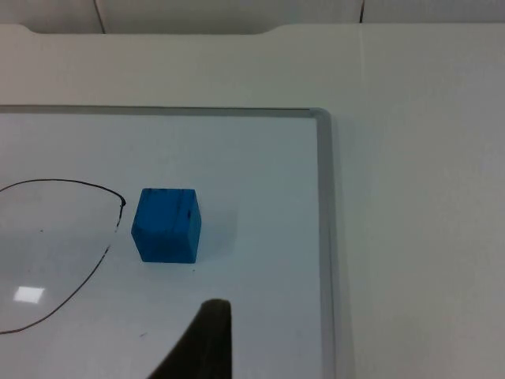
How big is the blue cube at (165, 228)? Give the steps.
True size ≈ 6.8 cm
Endpoints: (165, 262), (166, 188)
Apparent size = √((166 - 165)² + (262 - 188)²) = 74 px
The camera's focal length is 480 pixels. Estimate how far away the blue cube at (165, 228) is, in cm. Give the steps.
Distance = focal length × true size / apparent size = 480 × 6.8 / 74 = 44.1 cm
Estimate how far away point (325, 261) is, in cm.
44.2
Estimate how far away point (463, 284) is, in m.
0.423
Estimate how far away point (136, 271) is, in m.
0.444
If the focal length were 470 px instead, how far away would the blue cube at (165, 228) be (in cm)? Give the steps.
Distance = focal length × true size / apparent size = 470 × 6.8 / 74 = 43.2 cm
